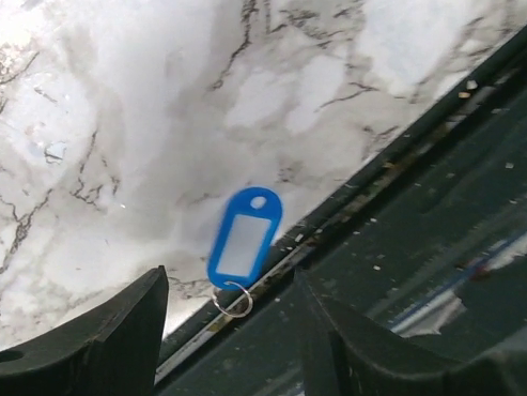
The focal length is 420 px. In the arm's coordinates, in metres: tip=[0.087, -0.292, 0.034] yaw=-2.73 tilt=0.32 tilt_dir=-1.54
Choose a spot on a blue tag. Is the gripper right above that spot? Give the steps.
Blue tag: pixel (252, 216)
Going straight down, the gripper lands at: (224, 241)
Offset right in the image ≈ 0.011 m
Offset up in the image ≈ 0.010 m
Image right, in the arm's axes = (cos(yaw), sin(yaw)) = (cos(-2.73), sin(-2.73)) = (-0.916, -0.400)
Image up, in the arm's axes = (-sin(yaw), cos(yaw)) = (0.400, -0.916)
Move = offset right · image right + offset up · image up = 0.011 · (-0.916, -0.400) + 0.010 · (0.400, -0.916) = (-0.006, -0.014) m
New position = tip + move = (0.087, -0.292) + (-0.006, -0.014) = (0.081, -0.306) m
Distance to move = √((-0.006)² + (-0.014)²) = 0.015 m
Lined up (within 0.02 m)? 0.015 < 0.02, so yes
